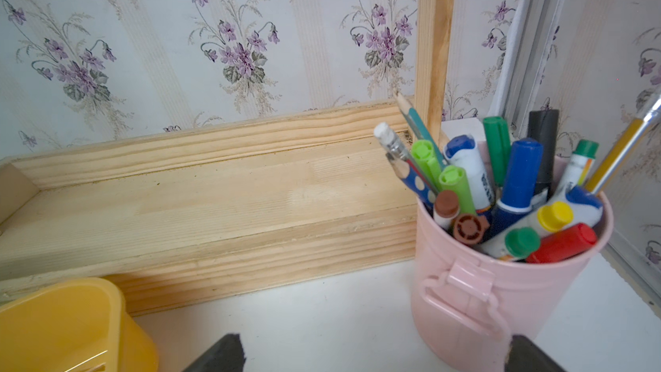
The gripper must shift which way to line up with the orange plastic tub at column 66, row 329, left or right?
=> left
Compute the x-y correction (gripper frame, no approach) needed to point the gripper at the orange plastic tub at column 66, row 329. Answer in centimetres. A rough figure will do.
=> 23 centimetres left, 8 centimetres down
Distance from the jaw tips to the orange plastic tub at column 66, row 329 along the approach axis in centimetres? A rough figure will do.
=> 7 centimetres
